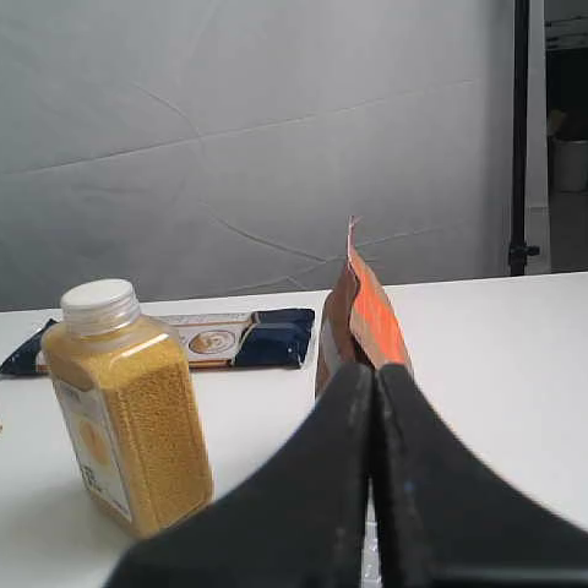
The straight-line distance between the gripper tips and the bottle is 0.269 m.
